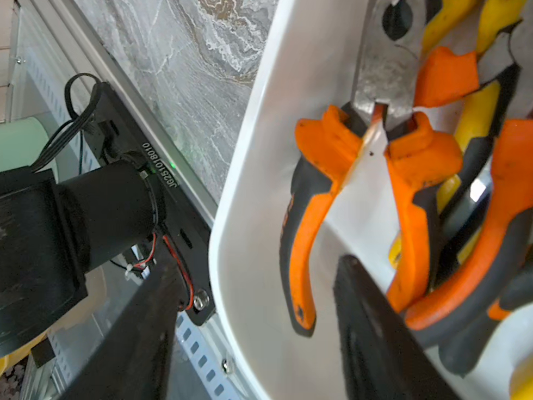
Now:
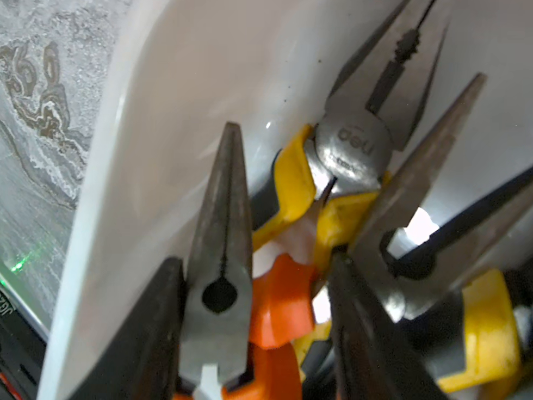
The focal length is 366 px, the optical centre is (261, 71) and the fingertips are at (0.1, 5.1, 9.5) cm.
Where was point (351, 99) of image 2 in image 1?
out of view
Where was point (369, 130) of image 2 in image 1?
out of view
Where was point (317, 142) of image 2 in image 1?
out of view
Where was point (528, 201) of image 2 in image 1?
out of view
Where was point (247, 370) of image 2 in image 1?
[412, 119]
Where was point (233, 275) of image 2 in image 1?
out of view
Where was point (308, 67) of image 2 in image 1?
out of view
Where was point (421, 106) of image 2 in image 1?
out of view
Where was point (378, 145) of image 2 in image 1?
out of view
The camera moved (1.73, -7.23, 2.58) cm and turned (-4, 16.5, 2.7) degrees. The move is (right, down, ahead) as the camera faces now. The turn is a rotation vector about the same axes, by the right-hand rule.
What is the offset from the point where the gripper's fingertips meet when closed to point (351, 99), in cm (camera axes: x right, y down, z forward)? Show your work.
Same point in image 1: out of view, so can't triangulate
Depth by eye: about 9.5 cm
Right of the camera = (x - centre x) * depth / focal length = (351 - 261) * 9.5 / 366 = 2.3 cm
Down from the camera = (y - centre y) * depth / focal length = (99 - 71) * 9.5 / 366 = 0.7 cm
Offset = (right, down, depth) - fingertips = (2.3, 0.7, 9.5) - (0.1, 5.1, 9.5) = (2.2, -4.4, 0.0) cm
If I closed now, would that point be between the fingertips? no
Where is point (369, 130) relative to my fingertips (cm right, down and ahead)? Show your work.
Same point in image 1: out of view, so can't triangulate
Depth by eye: about 9.3 cm
Right of the camera = (x - centre x) * depth / focal length = (369 - 261) * 9.3 / 366 = 2.7 cm
Down from the camera = (y - centre y) * depth / focal length = (130 - 71) * 9.3 / 366 = 1.5 cm
Offset = (right, down, depth) - fingertips = (2.7, 1.5, 9.3) - (0.1, 5.1, 9.5) = (2.6, -3.6, -0.2) cm
If I closed now, would that point be between the fingertips? no
